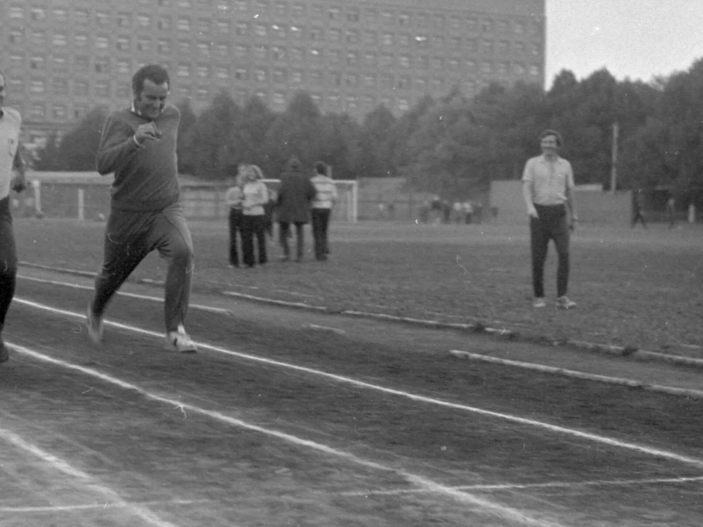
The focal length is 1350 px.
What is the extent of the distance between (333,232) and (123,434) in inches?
1714

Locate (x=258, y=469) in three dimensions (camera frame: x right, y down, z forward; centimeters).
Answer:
(-35, 78, 515)

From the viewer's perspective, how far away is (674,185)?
257ft

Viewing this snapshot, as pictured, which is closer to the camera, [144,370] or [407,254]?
[144,370]

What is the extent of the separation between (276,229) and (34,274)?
26.5m

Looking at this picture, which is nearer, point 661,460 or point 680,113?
point 661,460

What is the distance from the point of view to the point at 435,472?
5207mm

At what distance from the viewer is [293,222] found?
24690 millimetres

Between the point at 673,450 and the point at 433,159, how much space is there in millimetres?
69874

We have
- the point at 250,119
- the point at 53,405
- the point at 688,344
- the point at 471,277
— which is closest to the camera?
the point at 53,405

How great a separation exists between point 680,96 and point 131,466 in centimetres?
7732

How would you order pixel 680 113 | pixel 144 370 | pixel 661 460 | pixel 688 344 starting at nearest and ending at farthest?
pixel 661 460, pixel 144 370, pixel 688 344, pixel 680 113

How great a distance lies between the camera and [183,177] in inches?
1187

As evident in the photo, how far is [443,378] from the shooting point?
8463 millimetres

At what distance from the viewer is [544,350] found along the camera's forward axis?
33.9ft

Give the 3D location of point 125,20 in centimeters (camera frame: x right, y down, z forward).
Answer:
(-327, -352, 1951)

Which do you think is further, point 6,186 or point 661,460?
point 6,186

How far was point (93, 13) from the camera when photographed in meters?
19.5

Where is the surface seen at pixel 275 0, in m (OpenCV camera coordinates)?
(-1.25, -4.34, 22.30)

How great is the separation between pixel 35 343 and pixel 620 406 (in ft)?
14.1

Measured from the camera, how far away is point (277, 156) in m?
31.0

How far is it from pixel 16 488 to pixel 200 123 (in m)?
17.3

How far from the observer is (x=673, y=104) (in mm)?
78957
